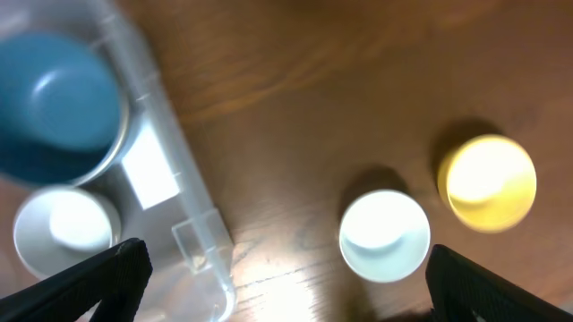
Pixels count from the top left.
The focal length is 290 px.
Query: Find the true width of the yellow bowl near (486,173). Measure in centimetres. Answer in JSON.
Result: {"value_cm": 12.2}
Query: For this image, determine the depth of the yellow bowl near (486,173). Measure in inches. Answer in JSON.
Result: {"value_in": 16.4}
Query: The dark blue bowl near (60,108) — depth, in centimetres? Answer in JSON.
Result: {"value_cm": 37.2}
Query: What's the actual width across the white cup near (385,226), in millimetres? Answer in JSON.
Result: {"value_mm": 119}
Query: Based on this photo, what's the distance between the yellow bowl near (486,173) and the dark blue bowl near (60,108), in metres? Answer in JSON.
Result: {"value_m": 0.591}
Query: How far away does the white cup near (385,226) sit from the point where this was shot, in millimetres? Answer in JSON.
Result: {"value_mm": 421}
